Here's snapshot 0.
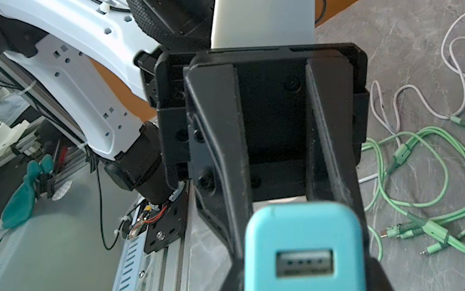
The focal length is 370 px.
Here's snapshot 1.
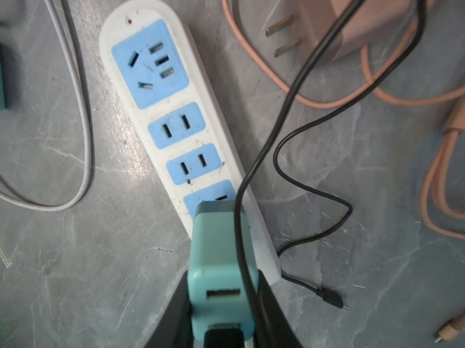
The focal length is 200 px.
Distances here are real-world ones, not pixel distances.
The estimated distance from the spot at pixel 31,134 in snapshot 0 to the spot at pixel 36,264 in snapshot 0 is 74 centimetres.
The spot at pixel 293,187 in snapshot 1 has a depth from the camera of 16 centimetres.
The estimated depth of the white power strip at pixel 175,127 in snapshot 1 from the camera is 12 centimetres.
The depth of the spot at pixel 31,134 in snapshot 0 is 146 centimetres.
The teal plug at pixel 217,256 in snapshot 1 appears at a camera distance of 7 centimetres.
